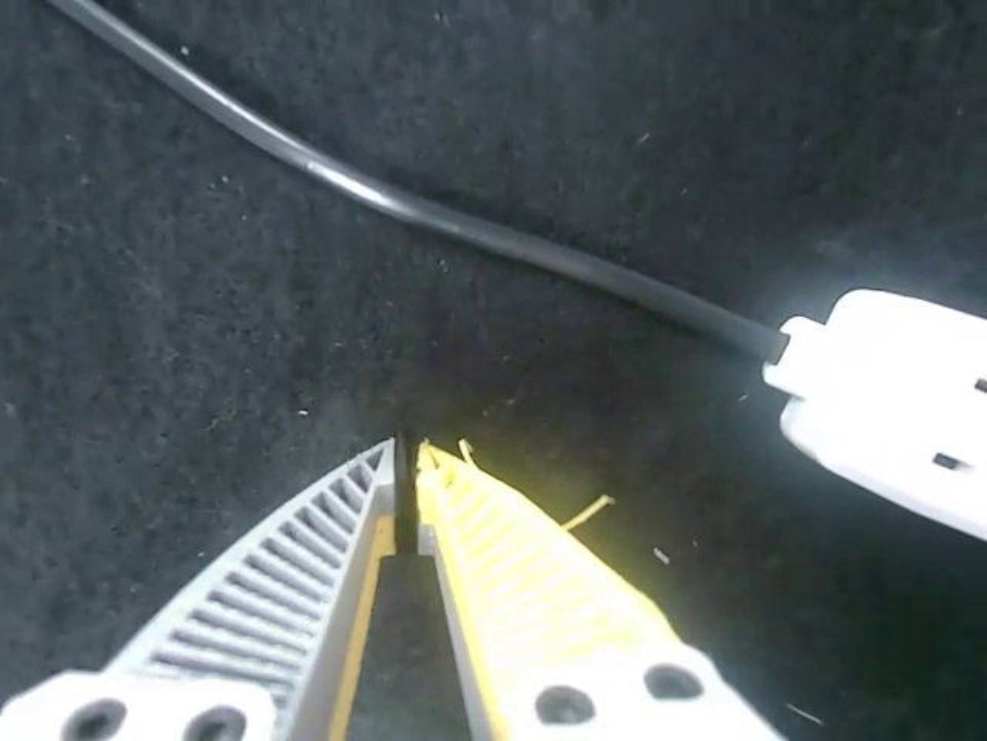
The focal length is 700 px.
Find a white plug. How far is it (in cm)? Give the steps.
Position in the image: (885, 382)
Opposite edges: (875, 290), (875, 491)
Size in the image = 491 − 290 = 201 px
Real size ≈ 2.9 cm
Depth = focal length × real size / size in the image = 700 × 2.9 / 201 = 10.1 cm
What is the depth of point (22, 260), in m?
0.117
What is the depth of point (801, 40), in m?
0.110
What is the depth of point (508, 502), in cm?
10.2
